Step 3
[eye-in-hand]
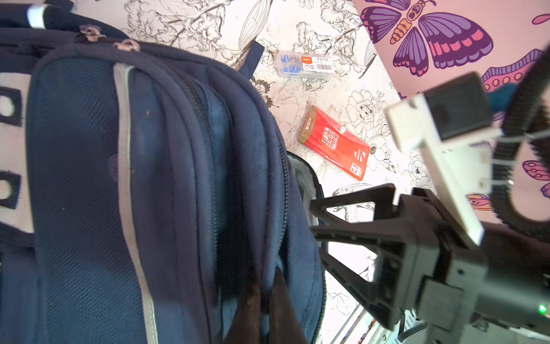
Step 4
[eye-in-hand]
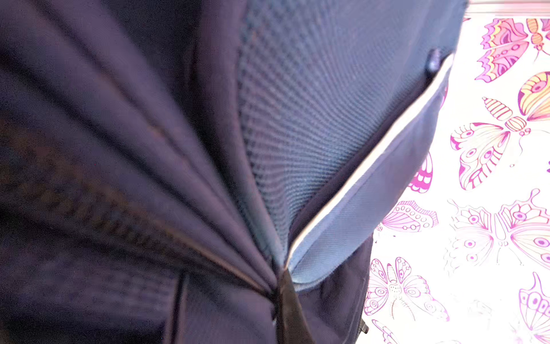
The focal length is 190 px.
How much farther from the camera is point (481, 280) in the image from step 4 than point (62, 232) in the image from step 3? 37.8 centimetres.
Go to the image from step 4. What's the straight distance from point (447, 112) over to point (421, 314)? 55.2 centimetres.
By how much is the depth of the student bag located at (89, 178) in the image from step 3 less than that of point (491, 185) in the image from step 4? 38.5 centimetres.
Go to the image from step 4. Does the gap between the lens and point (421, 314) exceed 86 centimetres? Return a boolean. False
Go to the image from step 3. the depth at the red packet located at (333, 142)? 38.2 centimetres.
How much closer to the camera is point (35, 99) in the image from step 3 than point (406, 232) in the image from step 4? 48.0 centimetres.
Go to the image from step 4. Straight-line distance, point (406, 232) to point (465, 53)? 51.0 centimetres.
